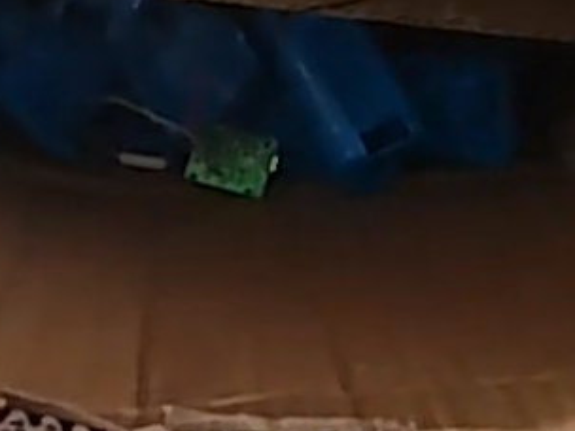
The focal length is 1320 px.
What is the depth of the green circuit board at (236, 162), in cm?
55.7
